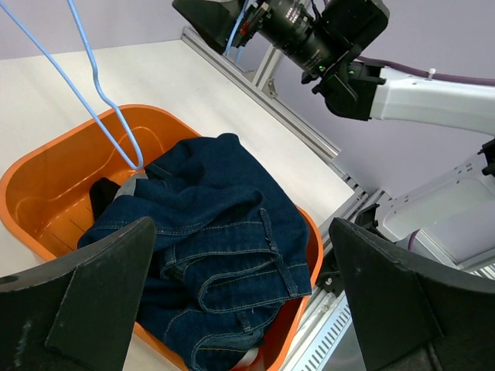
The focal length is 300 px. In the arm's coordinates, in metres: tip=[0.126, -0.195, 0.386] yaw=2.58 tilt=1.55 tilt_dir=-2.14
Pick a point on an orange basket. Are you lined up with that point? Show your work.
Orange basket: pixel (45, 206)
Where the gripper would land if lowered vertically: (174, 321)
Gap right in the image ≈ -0.187 m
Gap up in the image ≈ 0.164 m
Image right, in the arm's axes = (cos(yaw), sin(yaw)) = (cos(2.58), sin(2.58)) = (-0.846, 0.533)
Image up, in the arm's axes = (-sin(yaw), cos(yaw)) = (-0.533, -0.846)
Move = gap right × image right + gap up × image up = -0.187 × (-0.846, 0.533) + 0.164 × (-0.533, -0.846) = (0.071, -0.238) m
New position = tip + move = (0.126, -0.195) + (0.071, -0.238) = (0.197, -0.433) m
Distance to move = √(0.071² + (-0.238)²) = 0.248 m
Lined up (within 0.02 m)? 0.248 ≥ 0.02, so no
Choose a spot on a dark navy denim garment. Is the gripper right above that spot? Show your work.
Dark navy denim garment: pixel (229, 260)
Where the gripper would land if lowered vertically: (174, 321)
Gap right in the image ≈ 0.051 m
Gap up in the image ≈ 0.071 m
Image right, in the arm's axes = (cos(yaw), sin(yaw)) = (cos(2.58), sin(2.58)) = (-0.846, 0.533)
Image up, in the arm's axes = (-sin(yaw), cos(yaw)) = (-0.533, -0.846)
Move = gap right × image right + gap up × image up = 0.051 × (-0.846, 0.533) + 0.071 × (-0.533, -0.846) = (-0.081, -0.033) m
New position = tip + move = (0.126, -0.195) + (-0.081, -0.033) = (0.045, -0.228) m
Distance to move = √((-0.081)² + (-0.033)²) = 0.087 m
Lined up (within 0.02 m)? 0.087 ≥ 0.02, so no
